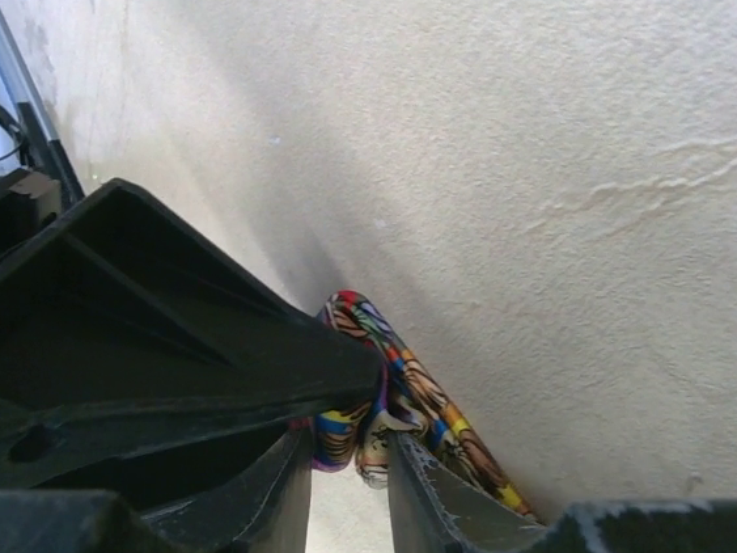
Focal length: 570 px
[request] Please tell me the depth of point (443, 15) as seen from the camera. I need it in cm.
[reply] 11.2 cm
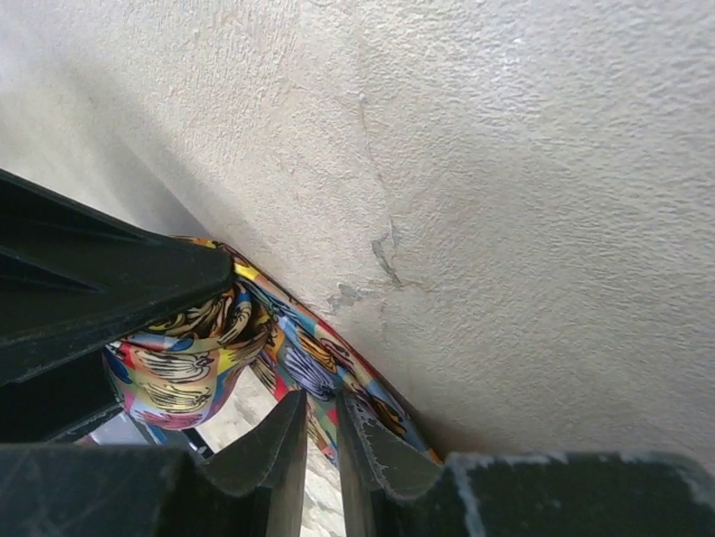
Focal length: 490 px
[request] Please tell me the depth of point (483, 402) as seen from the camera. I need it in cm.
[reply] 11.2 cm
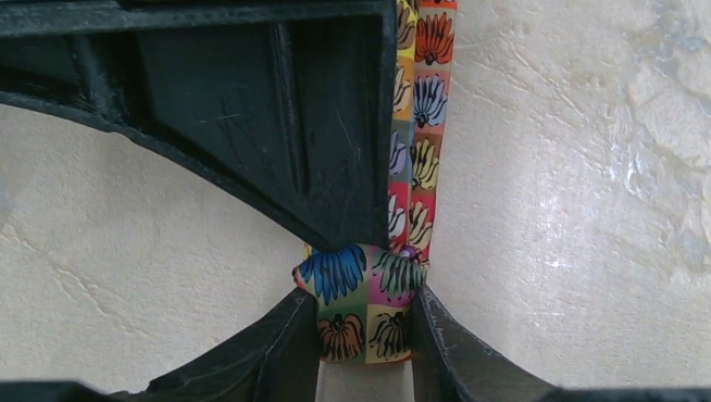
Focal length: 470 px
[request] Please tell me the depth of point (47, 125) as seen from the camera. I need it in cm.
[reply] 17.7 cm
